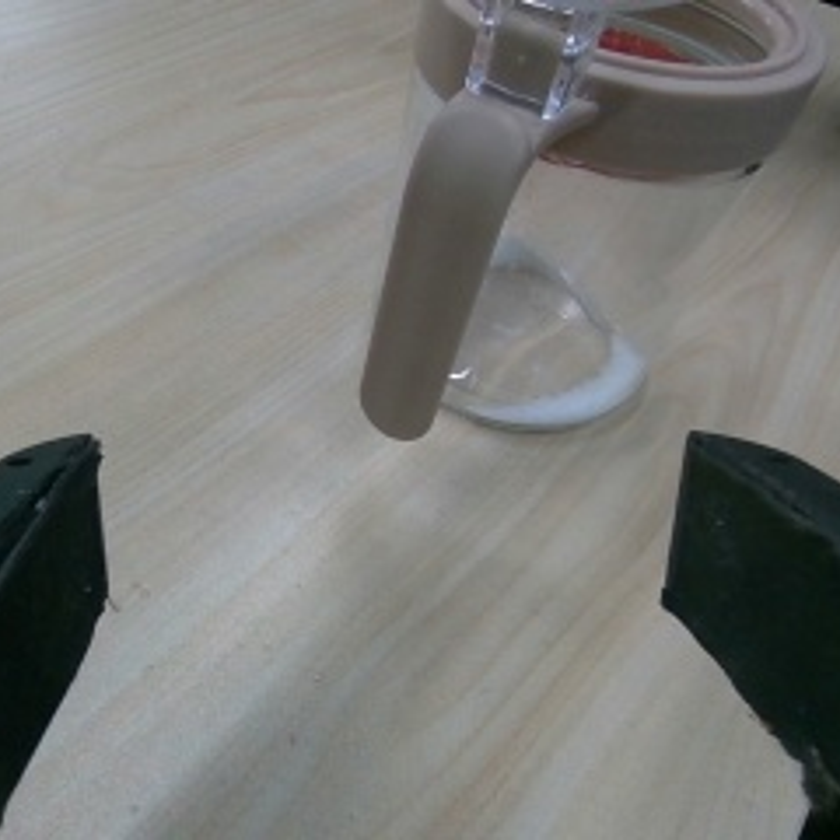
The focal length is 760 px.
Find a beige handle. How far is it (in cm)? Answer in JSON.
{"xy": [484, 138], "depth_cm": 12.0}
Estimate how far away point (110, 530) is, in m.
0.165
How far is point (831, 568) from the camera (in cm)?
7.0
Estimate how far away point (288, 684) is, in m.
0.147
